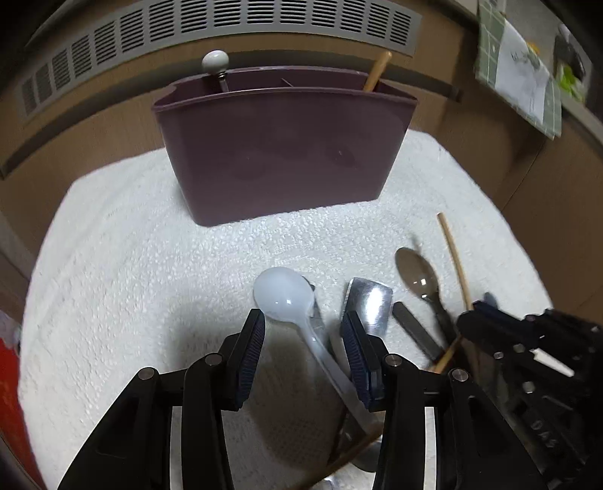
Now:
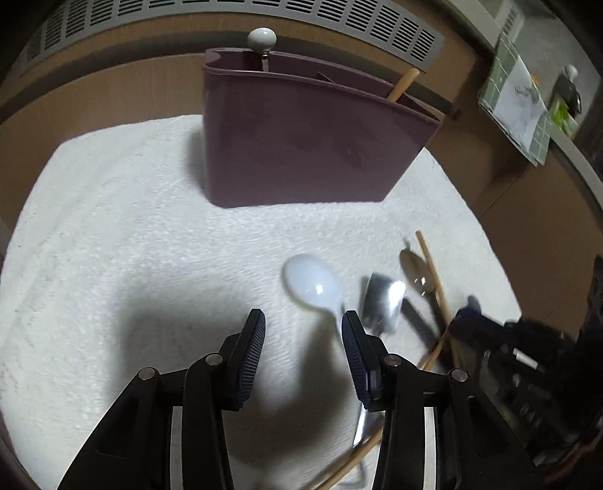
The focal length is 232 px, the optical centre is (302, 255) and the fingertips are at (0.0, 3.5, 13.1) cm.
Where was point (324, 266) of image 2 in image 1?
[294, 279]
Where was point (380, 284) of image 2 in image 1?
[363, 290]
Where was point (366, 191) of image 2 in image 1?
[356, 190]
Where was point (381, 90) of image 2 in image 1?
[355, 82]
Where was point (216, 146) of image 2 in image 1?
[186, 172]
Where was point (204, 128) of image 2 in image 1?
[170, 158]
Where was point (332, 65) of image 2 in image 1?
[296, 69]
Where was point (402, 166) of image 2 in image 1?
[389, 157]
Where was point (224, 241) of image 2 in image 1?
[205, 258]
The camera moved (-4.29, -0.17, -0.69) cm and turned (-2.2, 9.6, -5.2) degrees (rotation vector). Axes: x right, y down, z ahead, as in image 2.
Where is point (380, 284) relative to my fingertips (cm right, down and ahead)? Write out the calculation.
Same point in image 1: (363, 290)
Lens distortion: small
Corrected for the turn = (363, 290) rotated by (2.2, -9.6, 5.2) degrees = (320, 284)
Disparity in x = 320 - 380 = -60 px
Pixels from centre = 320 - 302 = 18 px
Depth = (focal length * move right - pixels from centre * move ahead) / disparity = (232 * (-4.29) - 18 * (-0.69)) / (-60) = (-995.28 - (-12.42)) / (-60) = -982.86 / (-60) = 16.4 cm
Right of the camera ≈ 5.8 cm
Down from the camera ≈ 2.2 cm
From the fingertips = (right, down, depth) - fingertips = (5.8, 2.2, 16.4) - (0.0, 3.5, 13.1) = (5.8, -1.3, 3.3) cm
Between the fingers? no
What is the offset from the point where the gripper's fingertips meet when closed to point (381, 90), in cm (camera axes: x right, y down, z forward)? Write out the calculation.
Same point in image 1: (355, 82)
Lens distortion: too large to triangulate
Estimated depth ≈ 18.1 cm
Right of the camera ≈ 8.0 cm
Down from the camera ≈ -16.7 cm
From the fingertips = (right, down, depth) - fingertips = (8.0, -16.7, 18.1) - (0.0, 3.5, 13.1) = (8.0, -20.2, 5.0) cm
Between the fingers? no
